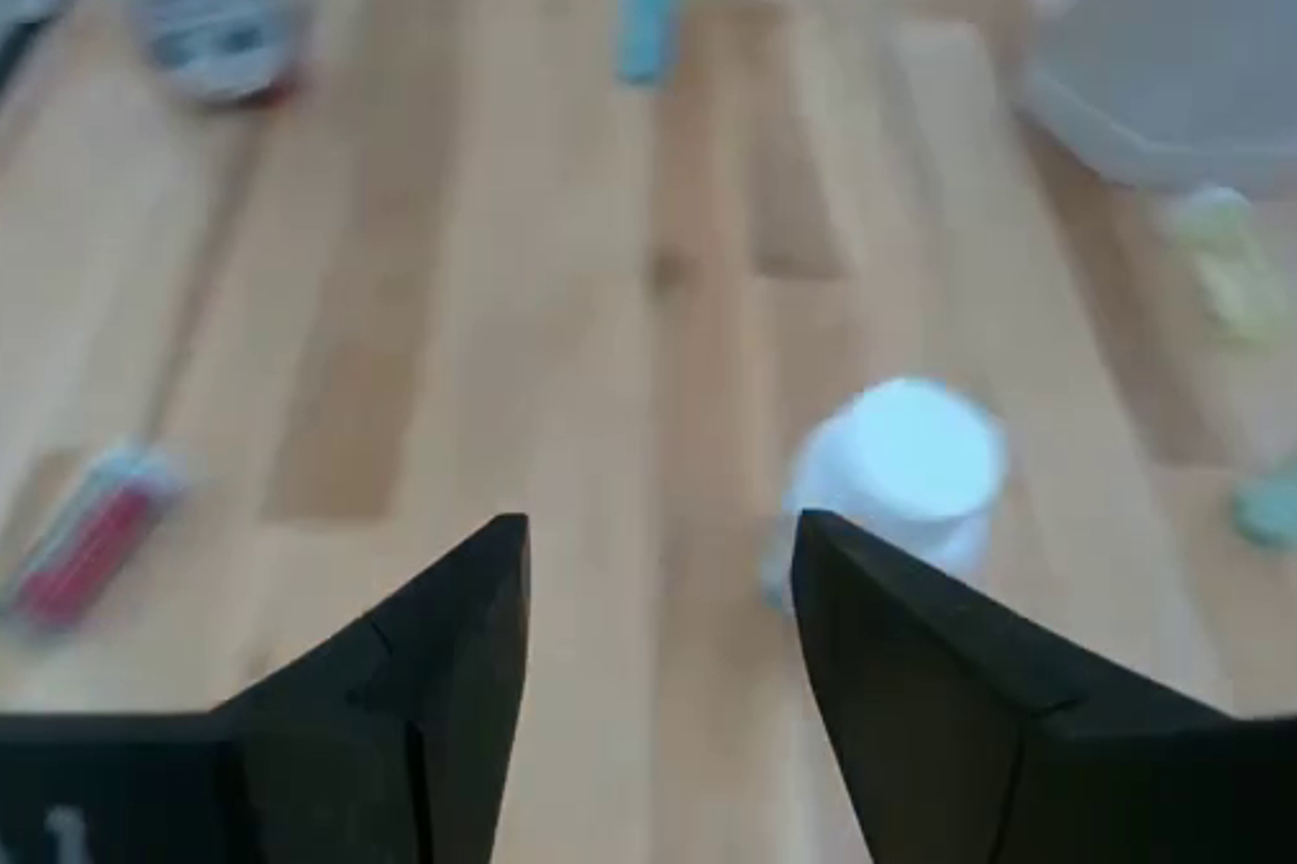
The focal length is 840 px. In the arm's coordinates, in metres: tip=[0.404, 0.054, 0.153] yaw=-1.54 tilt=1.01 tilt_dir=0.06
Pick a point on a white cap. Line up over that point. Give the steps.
White cap: at (926, 442)
Spot straight below the gripper: (643, 813)
Gap right in the picture ~ 0.070 m
Gap up in the picture ~ 0.065 m
Picture right, in the arm's axes = (cos(yaw), sin(yaw)) = (cos(-1.54), sin(-1.54)) = (0.031, -1.000)
Picture up, in the arm's axes = (-sin(yaw), cos(yaw)) = (1.000, 0.031)
Move = gap right * picture right + gap up * picture up = 0.070 * (0.031, -1.000) + 0.065 * (1.000, 0.031) = (0.067, -0.068) m
New position = tip + move = (0.404, 0.054) + (0.067, -0.068) = (0.471, -0.014) m
Distance to move = sqrt(0.067**2 + (-0.068)**2) = 0.095 m
Already lined up (within 0.02 m)? 0.095 >= 0.02, so no
